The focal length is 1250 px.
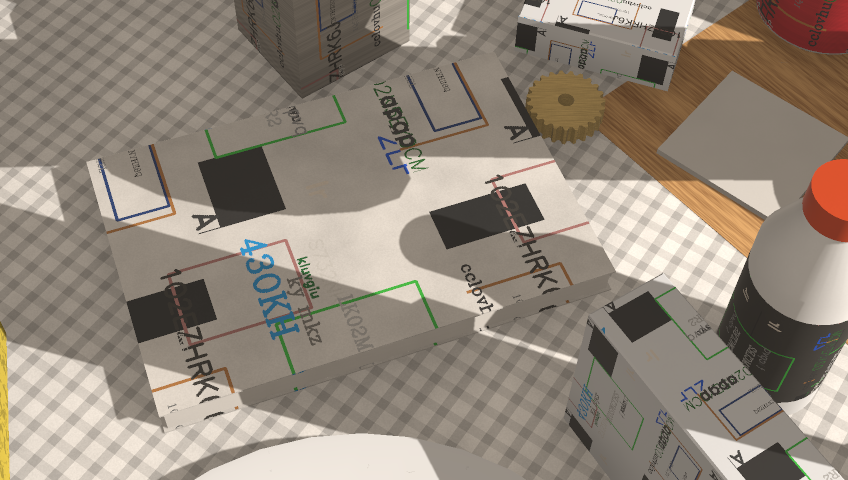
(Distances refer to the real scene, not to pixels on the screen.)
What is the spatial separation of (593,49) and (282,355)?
0.806 feet

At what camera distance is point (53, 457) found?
0.55 metres

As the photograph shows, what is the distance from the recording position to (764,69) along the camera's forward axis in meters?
0.69

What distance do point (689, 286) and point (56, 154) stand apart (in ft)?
1.09

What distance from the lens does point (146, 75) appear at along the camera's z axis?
683 millimetres

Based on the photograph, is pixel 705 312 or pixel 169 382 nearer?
pixel 169 382

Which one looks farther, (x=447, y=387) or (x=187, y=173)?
(x=187, y=173)

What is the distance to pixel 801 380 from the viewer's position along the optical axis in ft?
1.78

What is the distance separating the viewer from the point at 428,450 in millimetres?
543

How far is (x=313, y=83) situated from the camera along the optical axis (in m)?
0.67

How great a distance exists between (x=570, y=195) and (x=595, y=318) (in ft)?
0.46

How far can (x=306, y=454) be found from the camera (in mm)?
541

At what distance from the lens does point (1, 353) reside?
0.57 metres

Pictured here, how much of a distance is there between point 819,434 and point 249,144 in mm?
309

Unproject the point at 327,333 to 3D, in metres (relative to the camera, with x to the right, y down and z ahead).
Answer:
(-0.044, 0.043, 0.573)

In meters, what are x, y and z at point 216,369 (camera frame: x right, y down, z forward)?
(-0.093, 0.058, 0.561)

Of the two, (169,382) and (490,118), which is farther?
(490,118)
